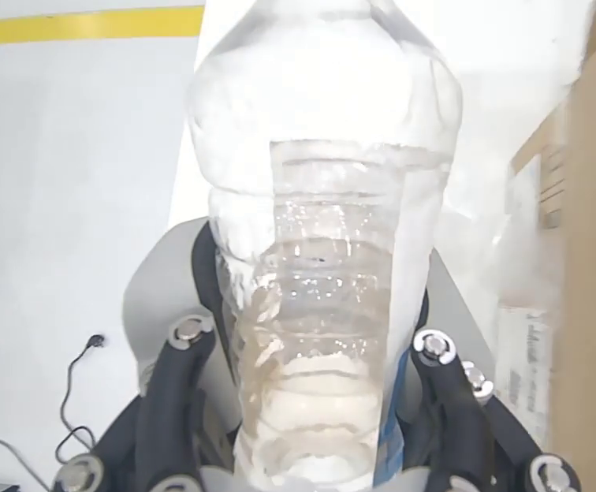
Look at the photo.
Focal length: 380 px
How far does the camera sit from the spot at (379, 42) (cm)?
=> It's roughly 7.5 centimeters from the lens.
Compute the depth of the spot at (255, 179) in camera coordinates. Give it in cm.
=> Approximately 8.2 centimeters.
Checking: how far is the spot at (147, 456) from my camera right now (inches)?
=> The depth is 2.6 inches.
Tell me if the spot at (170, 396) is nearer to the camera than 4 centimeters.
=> no
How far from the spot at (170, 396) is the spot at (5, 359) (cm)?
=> ~158.1 centimeters
